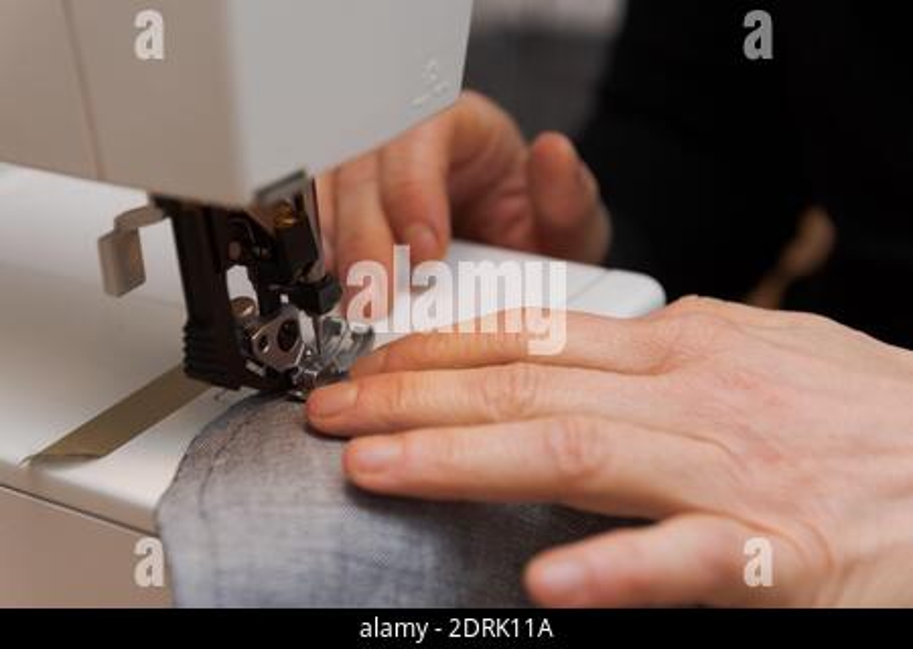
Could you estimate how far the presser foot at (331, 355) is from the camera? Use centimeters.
Roughly 44.0 cm.
